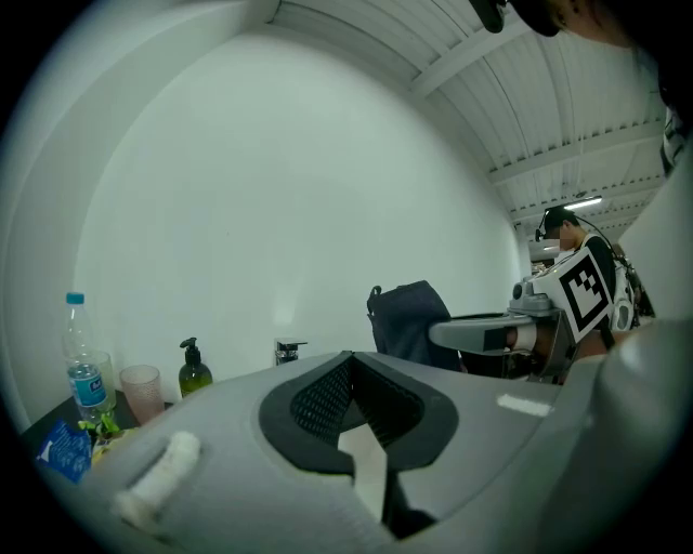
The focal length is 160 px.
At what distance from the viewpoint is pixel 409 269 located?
1.788 feet

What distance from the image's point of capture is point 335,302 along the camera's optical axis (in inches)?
15.68

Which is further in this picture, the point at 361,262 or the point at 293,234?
the point at 361,262

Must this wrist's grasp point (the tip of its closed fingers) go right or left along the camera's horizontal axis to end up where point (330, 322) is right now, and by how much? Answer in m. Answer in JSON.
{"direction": "left", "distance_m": 0.051}

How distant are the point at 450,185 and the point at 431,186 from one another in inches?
11.26

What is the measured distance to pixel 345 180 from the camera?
0.452m

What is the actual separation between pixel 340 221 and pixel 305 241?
116 millimetres

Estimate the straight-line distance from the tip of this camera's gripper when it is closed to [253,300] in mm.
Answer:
284

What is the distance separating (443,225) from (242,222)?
805 mm

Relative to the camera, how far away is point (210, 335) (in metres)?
0.255

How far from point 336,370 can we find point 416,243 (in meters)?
0.584

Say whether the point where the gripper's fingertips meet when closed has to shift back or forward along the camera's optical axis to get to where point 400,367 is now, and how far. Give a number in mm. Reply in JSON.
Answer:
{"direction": "back", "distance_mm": 25}

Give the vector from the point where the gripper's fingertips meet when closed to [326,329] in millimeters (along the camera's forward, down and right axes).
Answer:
(270, 79, -61)

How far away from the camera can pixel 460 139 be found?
1.312 metres

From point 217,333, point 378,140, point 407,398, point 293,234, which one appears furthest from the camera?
point 378,140

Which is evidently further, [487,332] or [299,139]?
[299,139]

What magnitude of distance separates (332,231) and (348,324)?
245 millimetres

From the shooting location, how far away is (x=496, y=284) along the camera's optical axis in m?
1.145

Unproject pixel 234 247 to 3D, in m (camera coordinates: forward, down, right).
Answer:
(0.297, -0.057, -0.237)

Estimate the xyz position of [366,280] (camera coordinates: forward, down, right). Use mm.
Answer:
(450, 17, 50)

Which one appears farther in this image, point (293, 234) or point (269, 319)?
point (293, 234)

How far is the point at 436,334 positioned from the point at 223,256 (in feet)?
1.261

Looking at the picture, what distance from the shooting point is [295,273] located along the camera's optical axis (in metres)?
0.357

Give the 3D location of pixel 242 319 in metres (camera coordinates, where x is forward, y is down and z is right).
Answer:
(0.291, 0.092, -0.216)

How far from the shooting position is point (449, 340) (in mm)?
142

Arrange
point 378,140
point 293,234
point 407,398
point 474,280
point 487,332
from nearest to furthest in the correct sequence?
point 407,398
point 487,332
point 293,234
point 378,140
point 474,280

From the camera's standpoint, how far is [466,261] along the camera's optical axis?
2.650 ft
